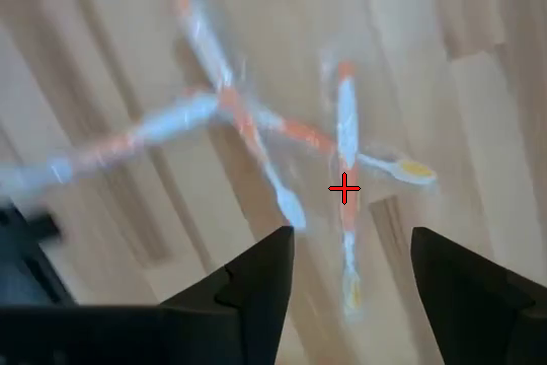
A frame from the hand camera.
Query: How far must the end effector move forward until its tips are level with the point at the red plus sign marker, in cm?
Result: 13.2
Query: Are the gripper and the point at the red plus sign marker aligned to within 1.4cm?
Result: Nope
